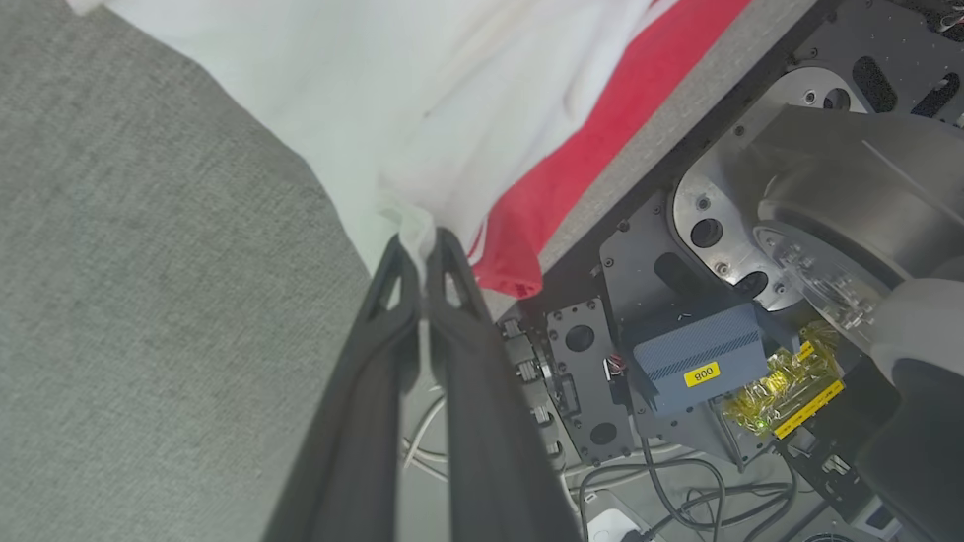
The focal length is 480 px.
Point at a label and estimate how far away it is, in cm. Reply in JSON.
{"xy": [830, 392], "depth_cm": 46.4}
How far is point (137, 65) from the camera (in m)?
0.123
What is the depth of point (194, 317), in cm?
15.0
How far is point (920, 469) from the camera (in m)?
0.184
